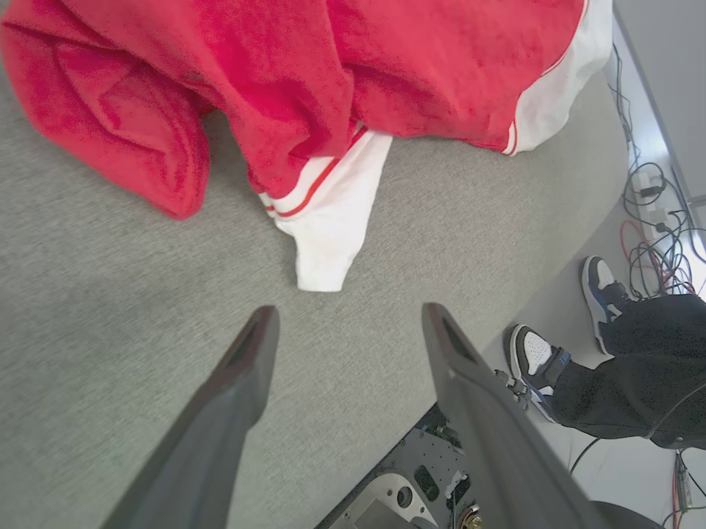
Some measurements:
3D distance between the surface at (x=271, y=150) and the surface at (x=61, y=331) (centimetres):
11.6
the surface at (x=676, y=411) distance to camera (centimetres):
62.1
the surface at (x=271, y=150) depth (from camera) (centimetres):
15.4
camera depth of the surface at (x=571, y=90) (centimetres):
30.2
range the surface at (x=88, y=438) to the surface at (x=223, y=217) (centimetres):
11.4
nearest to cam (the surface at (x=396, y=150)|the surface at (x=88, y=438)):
surface at (x=88, y=438)
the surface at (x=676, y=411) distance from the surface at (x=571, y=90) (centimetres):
65.4
